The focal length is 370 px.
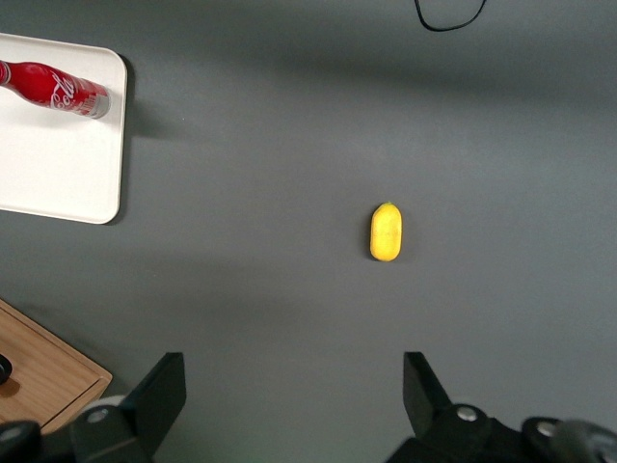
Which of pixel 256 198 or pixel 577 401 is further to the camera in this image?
pixel 577 401

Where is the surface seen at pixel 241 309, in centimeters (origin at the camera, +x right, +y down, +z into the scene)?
(-11.9, 12.8, 61.6)

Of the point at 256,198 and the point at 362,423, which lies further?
the point at 362,423

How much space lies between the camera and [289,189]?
23.00 inches

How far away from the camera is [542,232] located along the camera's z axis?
23.00 inches

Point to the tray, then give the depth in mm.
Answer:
(58, 163), 586 mm

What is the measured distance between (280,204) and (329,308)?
18.8 centimetres

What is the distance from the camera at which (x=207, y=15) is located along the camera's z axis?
548 mm

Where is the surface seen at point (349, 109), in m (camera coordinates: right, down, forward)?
(0.055, -0.186, 0.563)

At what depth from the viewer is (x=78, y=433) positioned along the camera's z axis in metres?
0.09

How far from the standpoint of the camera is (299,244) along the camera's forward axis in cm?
59.7

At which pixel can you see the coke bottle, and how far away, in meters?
(53,88), 0.460 meters

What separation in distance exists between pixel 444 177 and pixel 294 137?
0.789ft

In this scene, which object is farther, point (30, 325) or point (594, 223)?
point (30, 325)

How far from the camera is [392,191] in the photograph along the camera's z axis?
1.904 feet

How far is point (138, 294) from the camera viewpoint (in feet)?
2.03

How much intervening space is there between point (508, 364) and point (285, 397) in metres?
0.38

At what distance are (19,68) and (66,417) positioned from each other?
464 mm

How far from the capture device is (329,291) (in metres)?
0.61
